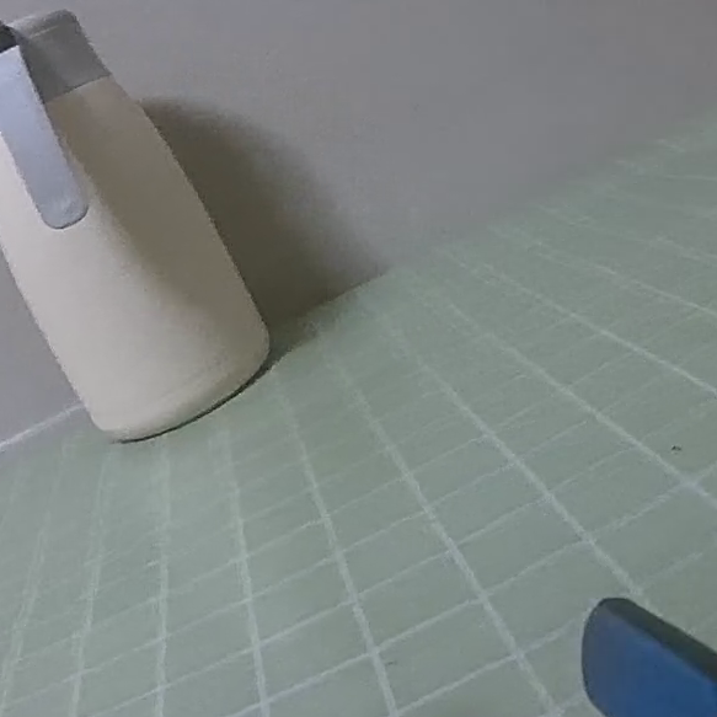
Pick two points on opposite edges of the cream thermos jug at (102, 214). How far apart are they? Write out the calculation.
Actual span: about 12.1 cm
Edges: (8, 263), (182, 173)
Apparent span = sqrt((182 - 8)^2 + (263 - 173)^2) = 196 px
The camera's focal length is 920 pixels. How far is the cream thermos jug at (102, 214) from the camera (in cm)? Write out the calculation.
Depth = focal length * actual span / apparent span = 920 * 12.1 / 196 = 56.8 cm
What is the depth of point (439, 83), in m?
0.643
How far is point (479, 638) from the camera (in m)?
0.253
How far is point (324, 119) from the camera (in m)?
0.646
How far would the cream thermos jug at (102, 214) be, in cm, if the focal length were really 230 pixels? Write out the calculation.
Depth = focal length * actual span / apparent span = 230 * 12.1 / 196 = 14.2 cm
